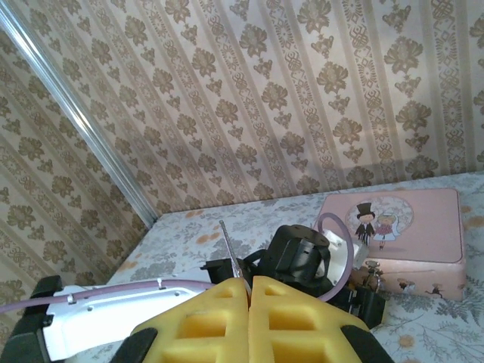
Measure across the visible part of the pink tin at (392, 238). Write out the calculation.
True size ≈ 19.0 cm
Edge pixels: (390, 191), (395, 292)
Apparent size = √((395 − 390)² + (292 − 191)²) = 101 px
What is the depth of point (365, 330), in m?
0.061
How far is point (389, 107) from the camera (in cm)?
65.0
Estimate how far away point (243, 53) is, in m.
0.692
